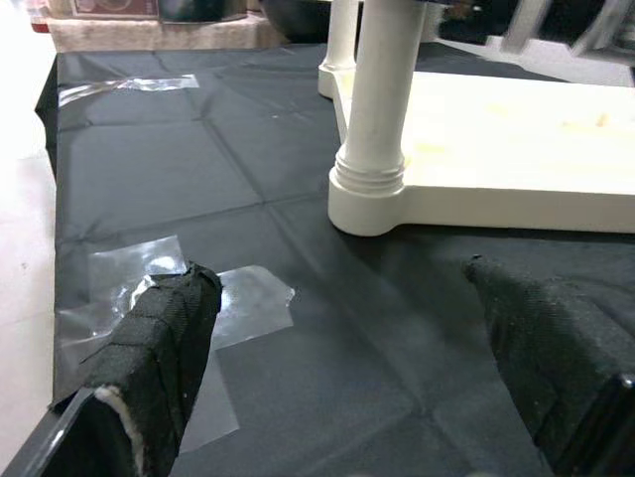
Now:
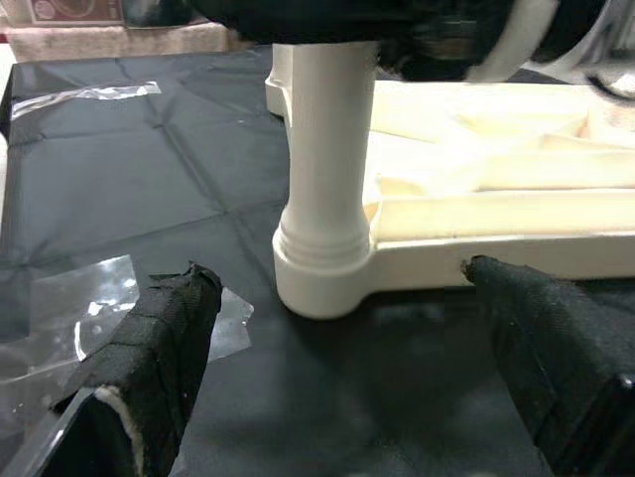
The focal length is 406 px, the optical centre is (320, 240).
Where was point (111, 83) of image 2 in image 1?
[151, 75]
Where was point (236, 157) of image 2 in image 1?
[272, 150]
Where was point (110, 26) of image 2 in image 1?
[145, 20]
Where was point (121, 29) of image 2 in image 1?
[156, 23]
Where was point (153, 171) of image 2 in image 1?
[194, 160]
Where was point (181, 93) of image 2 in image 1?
[218, 88]
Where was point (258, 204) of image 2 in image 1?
[295, 195]
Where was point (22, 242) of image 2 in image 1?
[77, 220]
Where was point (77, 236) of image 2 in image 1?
[127, 216]
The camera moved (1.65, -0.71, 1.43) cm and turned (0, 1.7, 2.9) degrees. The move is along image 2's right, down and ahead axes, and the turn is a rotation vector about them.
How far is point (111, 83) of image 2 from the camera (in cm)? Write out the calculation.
Match in image 1: (151, 75)
Lens distortion: small
With the camera's turn undone = (151, 75) rotated by (0, -1.7, -2.9) degrees = (128, 82)
Parallax in x = 128 - 111 = 17 px
Pixels from centre = 128 - 320 = -192 px
Depth = (focal length * move right - pixels from centre * move ahead) / parallax = (406 * 1.65 - (-192) * 1.43) / 17 = (669.9 - (-274.56)) / 17 = 944.46 / 17 = 55.6 cm
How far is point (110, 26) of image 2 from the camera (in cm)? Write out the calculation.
Match in image 1: (145, 20)
Lens distortion: small
With the camera's turn undone = (145, 20) rotated by (0, -1.7, -2.9) degrees = (119, 27)
Parallax in x = 119 - 110 = 9 px, too small to triangulate
Depth by eye ~ 93.1 cm
